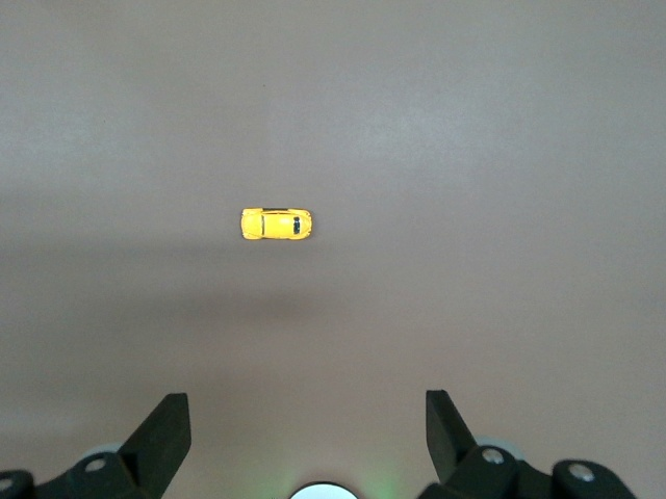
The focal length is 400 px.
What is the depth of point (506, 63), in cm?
57.1
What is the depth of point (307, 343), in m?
0.654
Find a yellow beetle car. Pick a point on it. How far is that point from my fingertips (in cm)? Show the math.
Where the fingertips would meet: at (309, 397), depth ≈ 16.4 cm
Yellow beetle car: at (260, 222), depth ≈ 58.1 cm
Ahead = object depth - fingertip depth = 58.1 - 16.4 = 41.7 cm
Right of the fingertips ≈ -9.7 cm
Down from the fingertips ≈ -10.0 cm
Straight-line distance = √(ahead² + right² + down²) = √(41.7² + (-9.7)² + (-10.0)²) = 44.0 cm
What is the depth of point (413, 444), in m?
0.682
